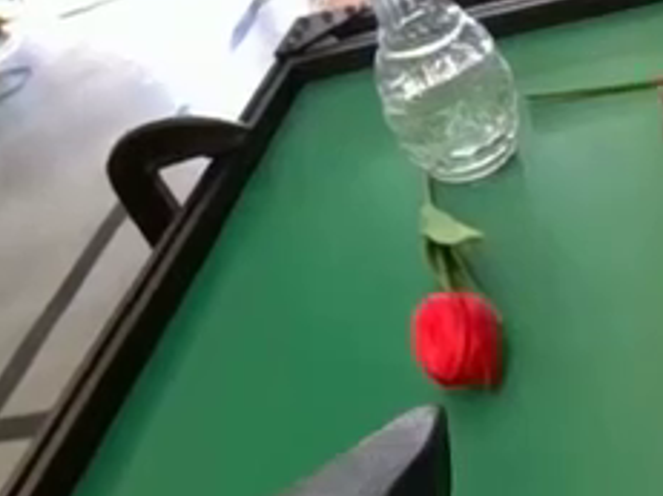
[request] Is the surface at [245, 38] nearer to the point the photo was taken from than the surface at [190, 463]? Return a boolean.
[reply] False
[request] What's the depth to the surface at [210, 239], in meters?
[reply] 0.594 metres
[request] I want to know how far the surface at [70, 460] is from the surface at [245, 38]. Use meters.
[reply] 3.076 metres
[request] What depth would a depth sensor at the camera report for the surface at [35, 30], in meters?
[reply] 4.450 metres
